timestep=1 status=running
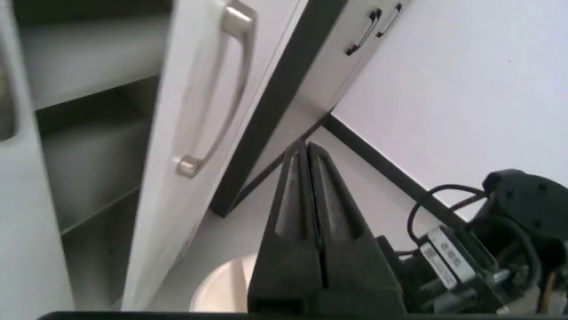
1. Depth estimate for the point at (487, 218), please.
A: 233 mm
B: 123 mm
A
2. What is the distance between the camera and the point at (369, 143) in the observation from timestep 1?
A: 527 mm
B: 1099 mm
B
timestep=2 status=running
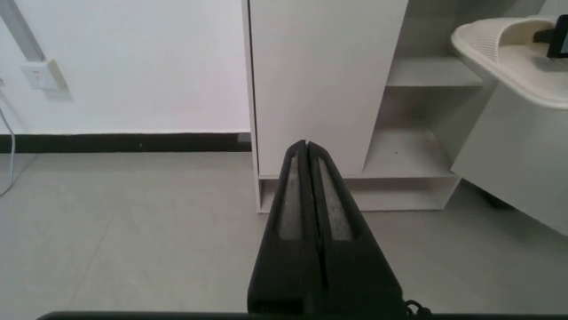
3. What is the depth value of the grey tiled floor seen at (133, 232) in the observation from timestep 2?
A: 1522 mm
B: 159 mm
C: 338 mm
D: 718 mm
D
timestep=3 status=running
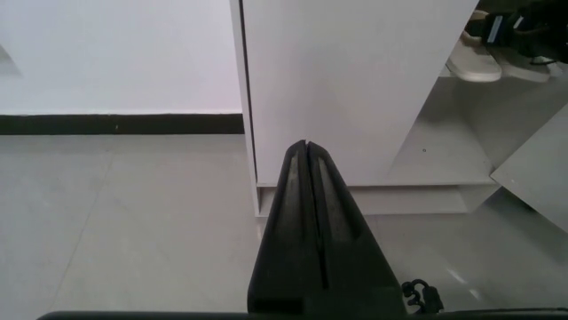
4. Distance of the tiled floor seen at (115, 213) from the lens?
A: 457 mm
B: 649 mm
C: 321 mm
B
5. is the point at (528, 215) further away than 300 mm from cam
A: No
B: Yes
B
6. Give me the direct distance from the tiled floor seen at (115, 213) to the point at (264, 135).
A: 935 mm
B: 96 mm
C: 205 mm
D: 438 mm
D
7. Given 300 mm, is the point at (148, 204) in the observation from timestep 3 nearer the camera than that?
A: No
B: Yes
A
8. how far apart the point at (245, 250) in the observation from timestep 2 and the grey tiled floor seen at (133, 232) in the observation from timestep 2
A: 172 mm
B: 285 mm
B
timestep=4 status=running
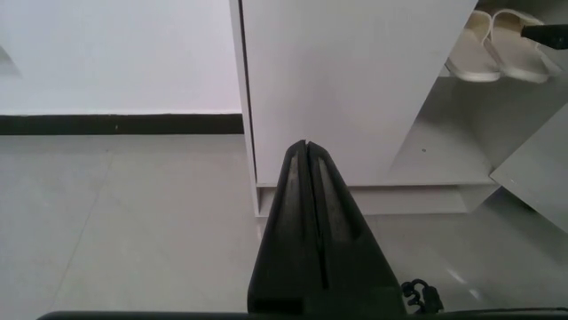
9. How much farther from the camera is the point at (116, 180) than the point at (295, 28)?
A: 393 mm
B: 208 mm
A
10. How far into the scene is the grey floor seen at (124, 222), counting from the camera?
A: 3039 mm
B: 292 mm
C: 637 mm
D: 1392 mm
C
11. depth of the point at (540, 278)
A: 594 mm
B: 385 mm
A
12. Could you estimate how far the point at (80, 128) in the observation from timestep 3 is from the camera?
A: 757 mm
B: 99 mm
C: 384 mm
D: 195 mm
A
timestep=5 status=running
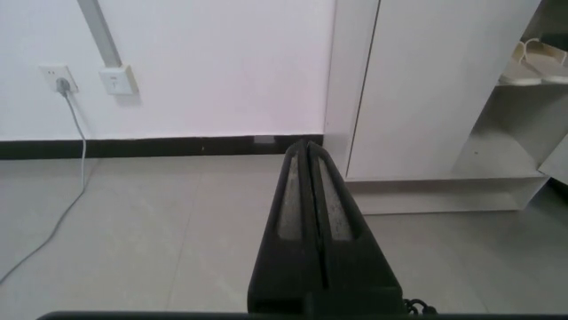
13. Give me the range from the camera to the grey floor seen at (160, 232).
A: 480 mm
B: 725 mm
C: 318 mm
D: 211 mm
B
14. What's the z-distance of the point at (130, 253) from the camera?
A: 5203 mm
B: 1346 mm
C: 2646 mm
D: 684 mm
D
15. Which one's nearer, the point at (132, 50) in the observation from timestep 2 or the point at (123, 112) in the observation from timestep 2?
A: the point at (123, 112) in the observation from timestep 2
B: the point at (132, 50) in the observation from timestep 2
B
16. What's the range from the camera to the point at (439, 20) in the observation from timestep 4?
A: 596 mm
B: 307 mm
B
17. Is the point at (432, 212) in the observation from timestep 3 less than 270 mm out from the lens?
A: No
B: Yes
A
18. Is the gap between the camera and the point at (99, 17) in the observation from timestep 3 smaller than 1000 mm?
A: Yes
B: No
A
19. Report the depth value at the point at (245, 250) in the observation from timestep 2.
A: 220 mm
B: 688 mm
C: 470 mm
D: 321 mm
B
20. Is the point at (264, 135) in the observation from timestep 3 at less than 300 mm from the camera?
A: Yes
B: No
B
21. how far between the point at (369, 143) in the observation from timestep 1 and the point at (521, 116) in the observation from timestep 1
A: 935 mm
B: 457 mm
B
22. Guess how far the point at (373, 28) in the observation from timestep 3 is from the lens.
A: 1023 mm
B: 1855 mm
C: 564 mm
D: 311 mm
D
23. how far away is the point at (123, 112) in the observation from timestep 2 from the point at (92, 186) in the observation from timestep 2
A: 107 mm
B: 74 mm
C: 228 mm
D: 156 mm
C
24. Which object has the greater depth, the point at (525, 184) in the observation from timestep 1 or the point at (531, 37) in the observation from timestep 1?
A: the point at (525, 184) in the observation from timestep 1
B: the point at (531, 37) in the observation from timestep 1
B
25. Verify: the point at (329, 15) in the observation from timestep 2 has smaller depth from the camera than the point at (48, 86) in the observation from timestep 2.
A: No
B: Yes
B
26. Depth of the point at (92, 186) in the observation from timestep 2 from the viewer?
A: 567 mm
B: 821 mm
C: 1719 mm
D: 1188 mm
B
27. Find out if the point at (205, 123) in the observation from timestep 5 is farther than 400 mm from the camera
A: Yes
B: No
A
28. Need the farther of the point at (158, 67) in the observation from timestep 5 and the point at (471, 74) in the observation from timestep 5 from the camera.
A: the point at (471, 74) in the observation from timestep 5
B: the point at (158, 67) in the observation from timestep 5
B
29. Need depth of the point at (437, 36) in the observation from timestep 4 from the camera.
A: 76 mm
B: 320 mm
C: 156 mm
B
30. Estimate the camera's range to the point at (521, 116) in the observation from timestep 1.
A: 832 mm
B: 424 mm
A
